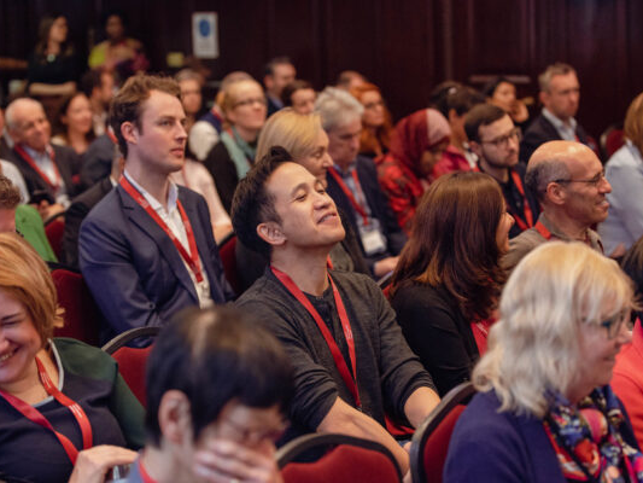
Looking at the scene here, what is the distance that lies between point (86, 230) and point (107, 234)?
0.10m

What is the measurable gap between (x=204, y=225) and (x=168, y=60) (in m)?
7.61

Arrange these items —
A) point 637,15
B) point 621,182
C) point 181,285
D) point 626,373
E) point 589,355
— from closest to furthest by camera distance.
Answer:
1. point 589,355
2. point 626,373
3. point 181,285
4. point 621,182
5. point 637,15

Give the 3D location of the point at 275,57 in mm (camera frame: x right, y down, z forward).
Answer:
(-491, -1970, 9951)

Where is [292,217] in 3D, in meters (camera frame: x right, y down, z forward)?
(-0.09, -0.07, 2.76)

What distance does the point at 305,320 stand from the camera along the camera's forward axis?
2.61 meters

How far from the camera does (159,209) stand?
3.66 meters

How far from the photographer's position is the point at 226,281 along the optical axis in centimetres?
386

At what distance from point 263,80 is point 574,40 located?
12.0ft

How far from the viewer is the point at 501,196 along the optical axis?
293 centimetres

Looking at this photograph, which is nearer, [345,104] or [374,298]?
[374,298]

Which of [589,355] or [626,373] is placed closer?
[589,355]

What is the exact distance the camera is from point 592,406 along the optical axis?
196 cm

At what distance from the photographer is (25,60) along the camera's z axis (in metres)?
12.5

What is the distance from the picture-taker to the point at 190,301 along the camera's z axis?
140 inches

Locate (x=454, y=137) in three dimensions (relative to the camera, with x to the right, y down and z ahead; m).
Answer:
(0.86, -0.68, 6.04)

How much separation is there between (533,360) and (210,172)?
13.3 ft

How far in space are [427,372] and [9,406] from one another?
1.17 metres

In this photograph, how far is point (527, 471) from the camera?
1808 mm

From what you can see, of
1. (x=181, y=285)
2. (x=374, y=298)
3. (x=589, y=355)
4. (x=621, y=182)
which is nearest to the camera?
(x=589, y=355)

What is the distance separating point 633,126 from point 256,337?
4.21 meters

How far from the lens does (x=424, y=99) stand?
8622 millimetres

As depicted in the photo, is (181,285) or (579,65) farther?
(579,65)
